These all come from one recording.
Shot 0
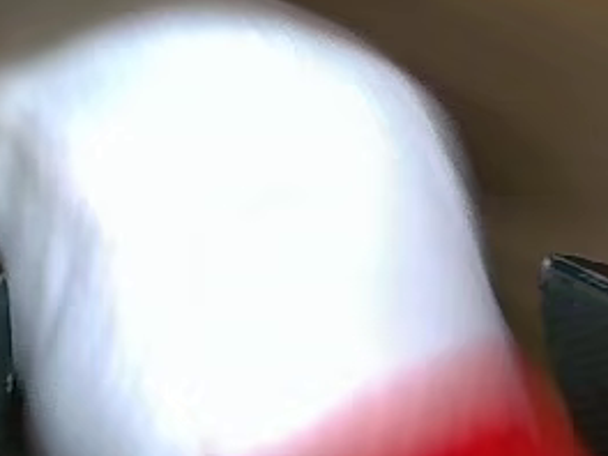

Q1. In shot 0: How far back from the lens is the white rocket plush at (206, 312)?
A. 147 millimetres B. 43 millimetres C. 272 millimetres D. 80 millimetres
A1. D

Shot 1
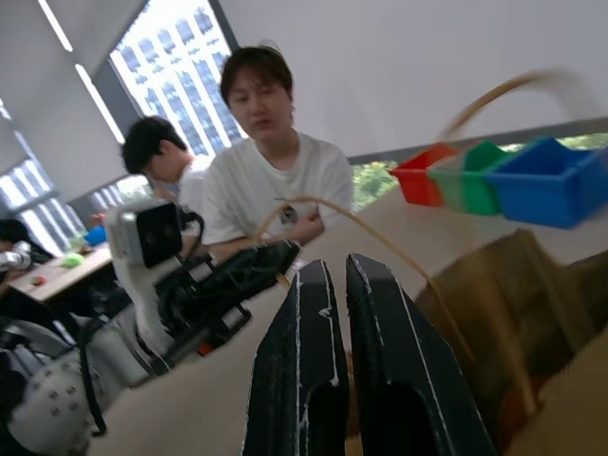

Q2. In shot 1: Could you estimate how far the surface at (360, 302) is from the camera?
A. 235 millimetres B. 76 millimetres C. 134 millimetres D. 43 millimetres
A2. B

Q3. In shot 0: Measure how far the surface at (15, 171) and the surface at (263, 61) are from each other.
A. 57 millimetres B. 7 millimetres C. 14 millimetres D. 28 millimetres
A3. D

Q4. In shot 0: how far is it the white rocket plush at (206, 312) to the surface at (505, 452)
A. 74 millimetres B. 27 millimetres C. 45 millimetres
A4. B

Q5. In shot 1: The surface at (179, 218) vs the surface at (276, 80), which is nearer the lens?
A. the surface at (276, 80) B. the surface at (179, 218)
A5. B

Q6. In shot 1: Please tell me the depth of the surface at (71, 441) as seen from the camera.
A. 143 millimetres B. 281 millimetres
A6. B

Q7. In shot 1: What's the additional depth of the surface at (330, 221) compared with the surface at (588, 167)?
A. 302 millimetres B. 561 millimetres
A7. B

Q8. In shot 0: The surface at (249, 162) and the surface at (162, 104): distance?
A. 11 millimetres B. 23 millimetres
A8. A

